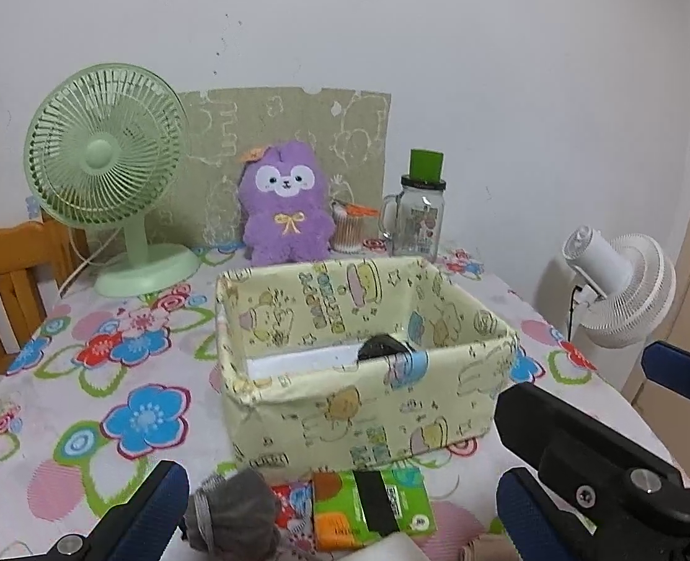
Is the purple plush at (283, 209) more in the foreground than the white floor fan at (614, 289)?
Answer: yes
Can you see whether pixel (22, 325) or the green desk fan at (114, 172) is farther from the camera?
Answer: pixel (22, 325)
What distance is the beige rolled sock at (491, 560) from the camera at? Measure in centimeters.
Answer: 17.0 cm
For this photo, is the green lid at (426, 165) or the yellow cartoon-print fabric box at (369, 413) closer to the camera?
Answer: the yellow cartoon-print fabric box
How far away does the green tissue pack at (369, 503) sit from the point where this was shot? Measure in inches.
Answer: 7.9 in
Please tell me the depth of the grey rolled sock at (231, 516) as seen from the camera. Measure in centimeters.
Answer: 17.5 cm
